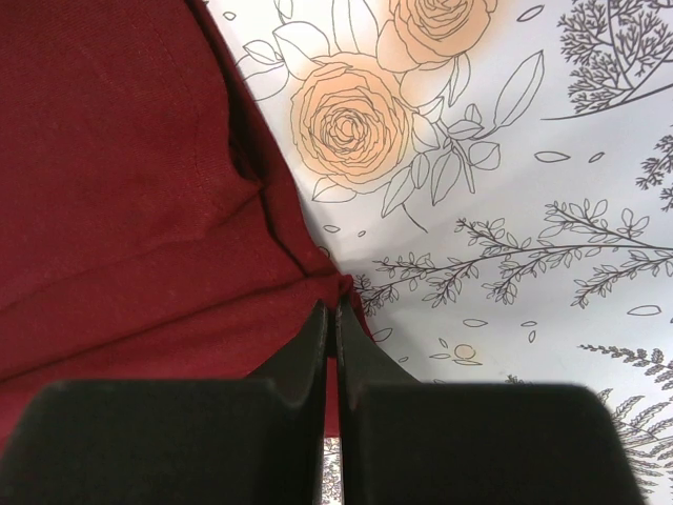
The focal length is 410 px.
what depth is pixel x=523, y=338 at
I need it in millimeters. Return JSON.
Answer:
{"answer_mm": 145}
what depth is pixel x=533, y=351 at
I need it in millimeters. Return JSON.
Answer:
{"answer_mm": 147}
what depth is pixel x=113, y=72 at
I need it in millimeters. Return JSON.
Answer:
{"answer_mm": 140}
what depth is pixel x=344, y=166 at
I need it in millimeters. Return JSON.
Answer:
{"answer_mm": 135}
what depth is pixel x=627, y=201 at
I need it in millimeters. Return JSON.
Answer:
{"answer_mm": 115}
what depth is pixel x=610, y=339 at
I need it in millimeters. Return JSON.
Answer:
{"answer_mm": 136}
